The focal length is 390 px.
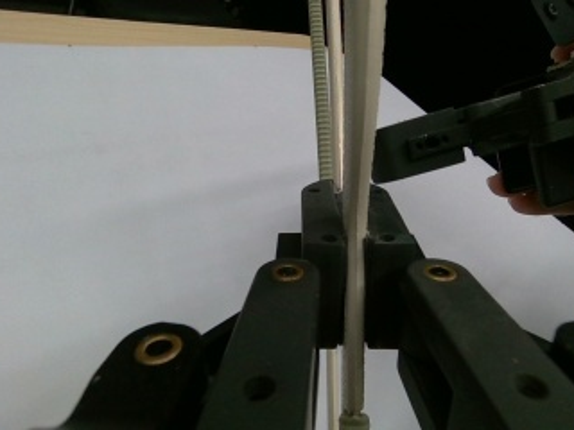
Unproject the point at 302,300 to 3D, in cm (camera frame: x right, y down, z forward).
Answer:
(0.3, 1.5, 6.8)

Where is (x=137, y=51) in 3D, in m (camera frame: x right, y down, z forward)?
(-0.143, -0.159, 0.386)

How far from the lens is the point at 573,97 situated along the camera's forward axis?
129mm

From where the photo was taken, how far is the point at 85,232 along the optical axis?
23.2cm

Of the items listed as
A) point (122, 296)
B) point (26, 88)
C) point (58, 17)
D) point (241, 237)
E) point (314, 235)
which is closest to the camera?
point (314, 235)

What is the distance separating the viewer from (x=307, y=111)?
1.361 ft

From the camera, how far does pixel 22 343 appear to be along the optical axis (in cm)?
18.4

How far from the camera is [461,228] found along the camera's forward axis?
0.363 meters

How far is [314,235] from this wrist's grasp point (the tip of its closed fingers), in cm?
2.3

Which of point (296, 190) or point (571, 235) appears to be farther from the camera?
point (571, 235)

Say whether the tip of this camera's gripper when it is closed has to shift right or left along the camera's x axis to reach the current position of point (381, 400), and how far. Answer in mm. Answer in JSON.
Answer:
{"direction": "right", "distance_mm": 41}

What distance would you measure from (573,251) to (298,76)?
0.372 meters

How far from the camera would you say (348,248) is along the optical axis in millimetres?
86

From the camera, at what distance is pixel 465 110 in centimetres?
15.1

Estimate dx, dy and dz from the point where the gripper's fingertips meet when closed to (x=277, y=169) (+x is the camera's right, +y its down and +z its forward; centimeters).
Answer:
(-2.1, -3.4, 22.4)

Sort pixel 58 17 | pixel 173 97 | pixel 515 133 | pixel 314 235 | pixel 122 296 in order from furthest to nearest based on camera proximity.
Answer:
pixel 58 17
pixel 173 97
pixel 122 296
pixel 515 133
pixel 314 235

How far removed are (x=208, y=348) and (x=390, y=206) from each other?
5.7 cm

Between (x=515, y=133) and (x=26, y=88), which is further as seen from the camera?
(x=26, y=88)

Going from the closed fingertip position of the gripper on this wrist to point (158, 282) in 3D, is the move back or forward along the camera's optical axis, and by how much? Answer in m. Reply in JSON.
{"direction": "forward", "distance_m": 0.118}

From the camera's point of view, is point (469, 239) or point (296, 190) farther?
point (469, 239)

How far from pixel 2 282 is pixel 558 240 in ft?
1.602

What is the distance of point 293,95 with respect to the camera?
42.9cm

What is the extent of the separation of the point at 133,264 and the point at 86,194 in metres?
0.060

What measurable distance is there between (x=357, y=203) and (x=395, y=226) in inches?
0.52

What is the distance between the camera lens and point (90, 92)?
320 mm

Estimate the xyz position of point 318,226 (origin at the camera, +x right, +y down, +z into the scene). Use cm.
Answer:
(0.8, 0.3, 9.1)

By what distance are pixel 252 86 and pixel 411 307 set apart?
14.83 inches
